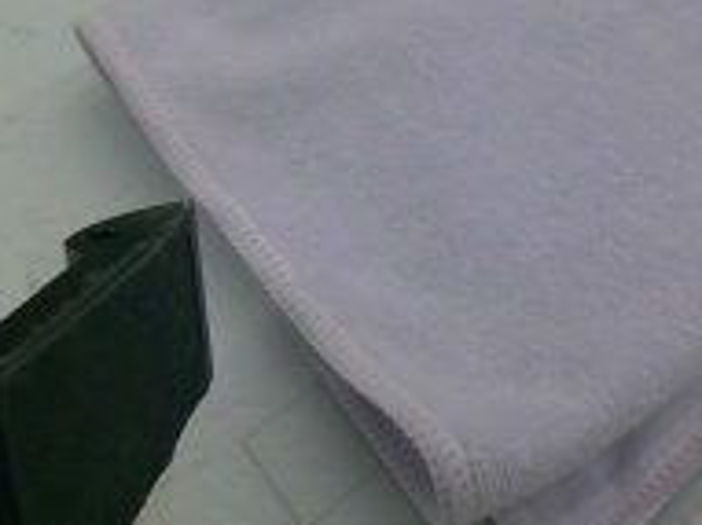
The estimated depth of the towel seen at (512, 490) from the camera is 15.1 cm.
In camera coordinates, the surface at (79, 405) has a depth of 7.7 cm.
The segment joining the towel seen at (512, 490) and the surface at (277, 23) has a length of 14.3 cm.
